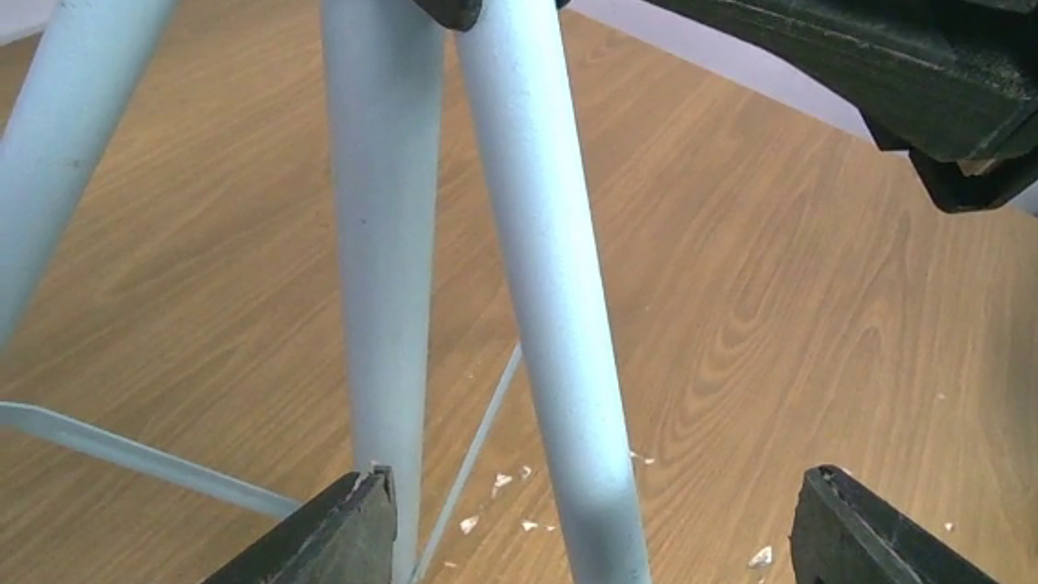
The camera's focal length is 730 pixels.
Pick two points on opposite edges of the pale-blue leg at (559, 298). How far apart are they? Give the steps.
Physical size ≈ 1.2 cm
Edge pixels: (516, 306), (602, 292)
Size in pixels = √((602 − 516)² + (306 − 292)²) = 87 px
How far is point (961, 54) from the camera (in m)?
0.113
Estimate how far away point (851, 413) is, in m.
0.393
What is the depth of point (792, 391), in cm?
39.6
